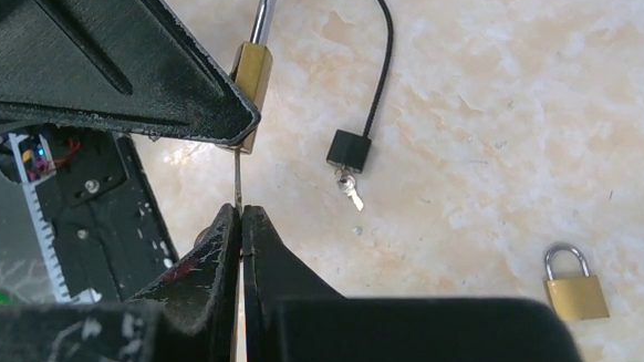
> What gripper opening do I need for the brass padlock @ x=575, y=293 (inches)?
around 1.5 in
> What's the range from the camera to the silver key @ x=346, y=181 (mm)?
around 442 mm
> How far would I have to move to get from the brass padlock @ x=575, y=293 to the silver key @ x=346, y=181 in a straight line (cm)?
around 19.9 cm
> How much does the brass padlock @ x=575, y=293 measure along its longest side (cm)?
around 5.8 cm
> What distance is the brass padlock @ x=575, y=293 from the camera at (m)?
around 0.366 m
